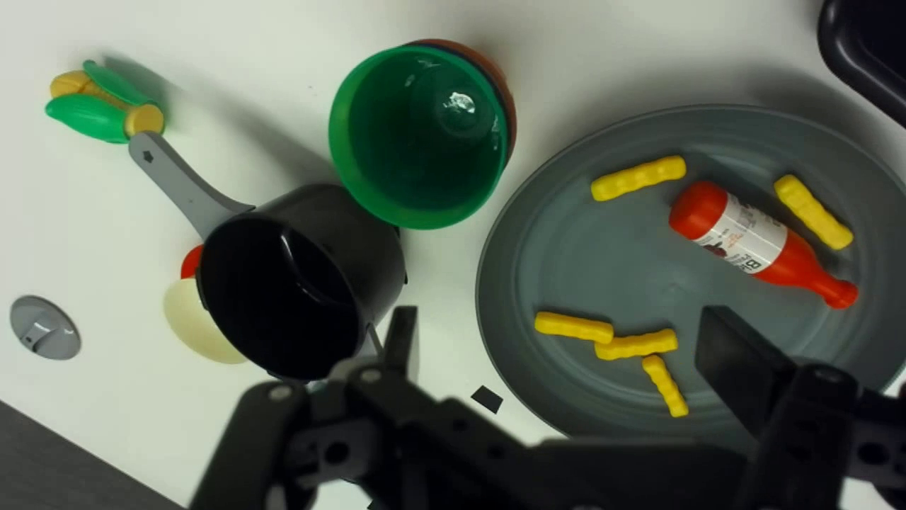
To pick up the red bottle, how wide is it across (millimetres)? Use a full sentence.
The red bottle measures 32 mm across.
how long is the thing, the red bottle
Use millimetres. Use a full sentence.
Lengthwise, the red bottle comes in at around 108 mm.
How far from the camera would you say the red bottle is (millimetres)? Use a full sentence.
In camera coordinates, the red bottle has a depth of 281 mm.
